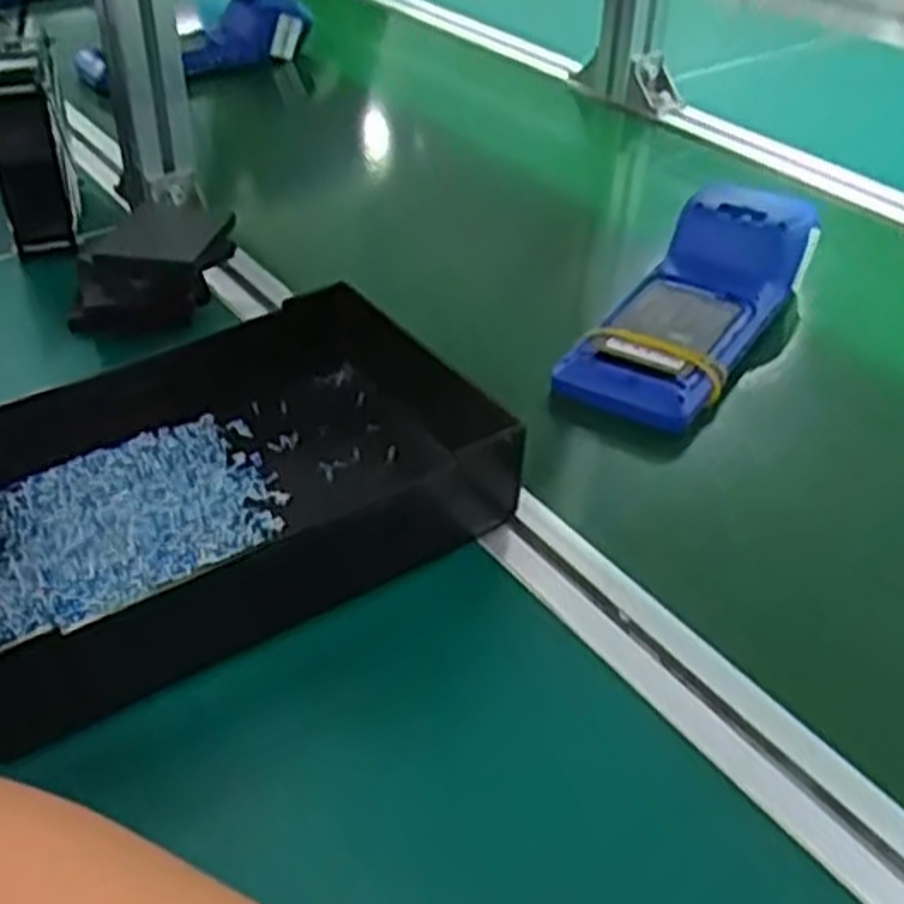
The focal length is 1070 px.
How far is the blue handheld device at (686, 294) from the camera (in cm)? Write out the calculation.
Opposite edges: (786, 194), (608, 414)
Actual size: about 16.9 cm
Size in the image = sqrt((786 - 608)^2 + (414 - 194)^2) = 283 px
Distance = focal length * actual size / size in the image = 1070 * 16.9 / 283 = 63.9 cm
